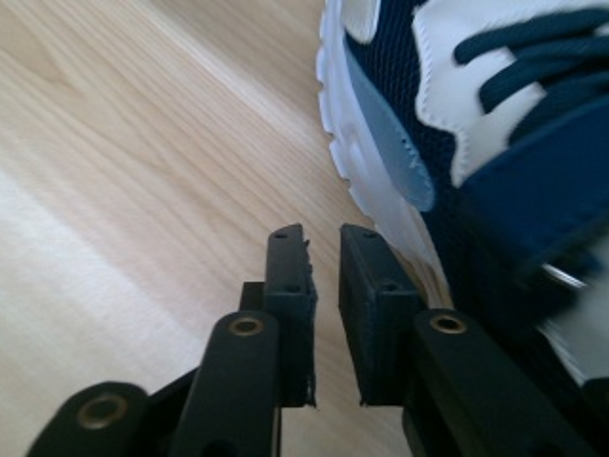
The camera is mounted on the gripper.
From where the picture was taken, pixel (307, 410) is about 14.4 cm away.
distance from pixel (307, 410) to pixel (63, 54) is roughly 15.8 cm
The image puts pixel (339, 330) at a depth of 14.7 cm.
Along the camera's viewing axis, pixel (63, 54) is 15.1 cm out.
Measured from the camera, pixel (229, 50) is 15.6 cm away.
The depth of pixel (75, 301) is 14.2 cm.
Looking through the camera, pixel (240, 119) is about 15.3 cm away.
